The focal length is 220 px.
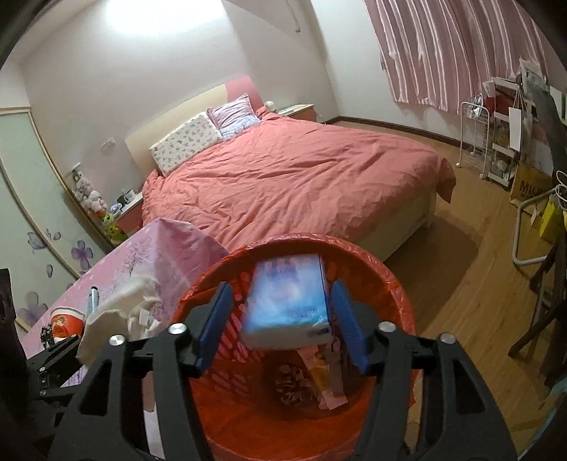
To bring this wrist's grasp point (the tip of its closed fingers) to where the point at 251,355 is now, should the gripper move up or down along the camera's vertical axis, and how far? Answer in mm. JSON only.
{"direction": "down", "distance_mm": 187}

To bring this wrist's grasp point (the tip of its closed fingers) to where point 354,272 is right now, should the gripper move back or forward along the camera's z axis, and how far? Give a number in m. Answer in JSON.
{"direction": "forward", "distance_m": 0.117}

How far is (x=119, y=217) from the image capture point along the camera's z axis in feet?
5.561

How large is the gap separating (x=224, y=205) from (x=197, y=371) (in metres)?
0.925

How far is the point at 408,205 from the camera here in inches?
28.75

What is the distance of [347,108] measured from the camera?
2.543 m

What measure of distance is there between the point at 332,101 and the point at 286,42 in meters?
1.070

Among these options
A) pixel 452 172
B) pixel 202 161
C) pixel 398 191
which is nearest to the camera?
pixel 398 191

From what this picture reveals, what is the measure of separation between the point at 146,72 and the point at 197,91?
0.635 metres

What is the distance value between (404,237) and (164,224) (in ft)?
3.138

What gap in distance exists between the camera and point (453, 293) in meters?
0.732

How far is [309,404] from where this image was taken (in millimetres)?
301

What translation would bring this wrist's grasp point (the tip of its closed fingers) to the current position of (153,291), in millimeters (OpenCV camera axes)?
(-197, 55, 151)

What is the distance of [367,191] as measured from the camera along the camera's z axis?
0.685 metres

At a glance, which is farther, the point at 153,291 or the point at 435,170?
the point at 435,170

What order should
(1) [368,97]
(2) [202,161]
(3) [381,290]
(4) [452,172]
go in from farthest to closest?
1. (1) [368,97]
2. (2) [202,161]
3. (4) [452,172]
4. (3) [381,290]

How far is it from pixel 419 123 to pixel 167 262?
2500 millimetres

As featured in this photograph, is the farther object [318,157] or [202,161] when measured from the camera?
[202,161]

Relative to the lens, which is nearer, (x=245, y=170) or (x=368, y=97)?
(x=245, y=170)

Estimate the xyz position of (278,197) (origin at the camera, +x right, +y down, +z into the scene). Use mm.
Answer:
(-16, -128, 842)

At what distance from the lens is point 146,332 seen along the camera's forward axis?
0.222 meters

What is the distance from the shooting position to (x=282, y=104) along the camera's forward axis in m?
2.328

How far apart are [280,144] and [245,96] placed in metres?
1.138

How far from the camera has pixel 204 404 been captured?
7.02 inches

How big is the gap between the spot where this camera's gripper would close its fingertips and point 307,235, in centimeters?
14.3

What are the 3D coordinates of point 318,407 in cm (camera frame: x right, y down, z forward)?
(6.3, 31.6, 29.4)

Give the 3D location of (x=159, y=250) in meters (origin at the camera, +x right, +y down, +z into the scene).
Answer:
(-0.237, 0.037, 0.374)
